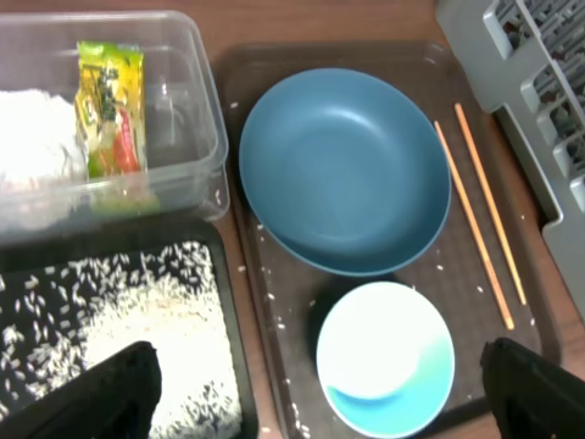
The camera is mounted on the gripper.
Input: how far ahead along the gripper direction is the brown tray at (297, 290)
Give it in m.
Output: I'd say 0.224m.
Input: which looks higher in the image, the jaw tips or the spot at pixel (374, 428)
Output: In the image, the jaw tips appear higher than the spot at pixel (374, 428).
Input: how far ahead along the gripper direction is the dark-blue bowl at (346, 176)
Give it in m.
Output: I'd say 0.309m.
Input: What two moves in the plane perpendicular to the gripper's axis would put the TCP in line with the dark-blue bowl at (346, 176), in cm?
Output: Shift 2.8cm to the right and 6.5cm down.
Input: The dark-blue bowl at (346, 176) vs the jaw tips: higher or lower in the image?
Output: The dark-blue bowl at (346, 176) is higher in the image.
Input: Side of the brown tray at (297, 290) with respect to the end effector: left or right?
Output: From what I can see, left.
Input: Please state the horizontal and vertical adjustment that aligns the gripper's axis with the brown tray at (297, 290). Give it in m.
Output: Move the gripper 0.019m to the left and 0.143m down.
